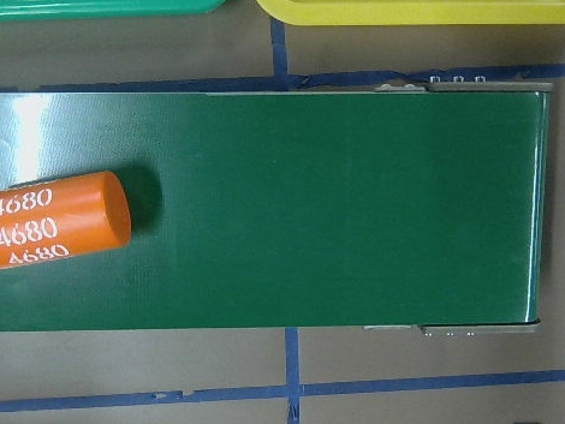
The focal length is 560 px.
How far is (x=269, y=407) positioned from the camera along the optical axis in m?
0.444

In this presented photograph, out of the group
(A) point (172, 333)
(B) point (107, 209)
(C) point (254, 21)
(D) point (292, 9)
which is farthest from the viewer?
(A) point (172, 333)

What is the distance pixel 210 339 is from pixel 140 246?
0.115 m

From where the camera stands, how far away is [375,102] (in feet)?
1.134

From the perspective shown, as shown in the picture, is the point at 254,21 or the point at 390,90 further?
the point at 254,21

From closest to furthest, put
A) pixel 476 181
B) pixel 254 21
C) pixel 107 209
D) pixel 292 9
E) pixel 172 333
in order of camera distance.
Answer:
pixel 107 209, pixel 476 181, pixel 292 9, pixel 254 21, pixel 172 333

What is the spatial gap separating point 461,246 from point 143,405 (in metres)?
0.275

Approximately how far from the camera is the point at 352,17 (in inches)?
14.89

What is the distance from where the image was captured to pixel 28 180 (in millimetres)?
355

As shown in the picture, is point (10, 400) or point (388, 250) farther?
point (10, 400)

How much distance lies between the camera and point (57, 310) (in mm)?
361

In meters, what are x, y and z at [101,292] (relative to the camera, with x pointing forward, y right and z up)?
(0.361, -0.116, -0.052)

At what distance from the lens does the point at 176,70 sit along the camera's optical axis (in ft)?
1.347

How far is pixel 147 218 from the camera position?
35.6 cm

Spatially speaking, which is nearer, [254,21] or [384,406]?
[254,21]

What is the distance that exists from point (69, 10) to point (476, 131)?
0.277 m

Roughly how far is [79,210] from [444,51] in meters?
0.275

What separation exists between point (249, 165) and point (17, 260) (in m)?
0.151

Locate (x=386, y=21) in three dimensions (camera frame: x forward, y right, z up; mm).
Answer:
(379, 70, 128)

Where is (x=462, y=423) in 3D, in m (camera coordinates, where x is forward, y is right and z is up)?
(0.447, 0.147, -0.173)

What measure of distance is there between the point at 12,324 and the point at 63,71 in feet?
0.594

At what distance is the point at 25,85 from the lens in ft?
1.350

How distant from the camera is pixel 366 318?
36.0 cm
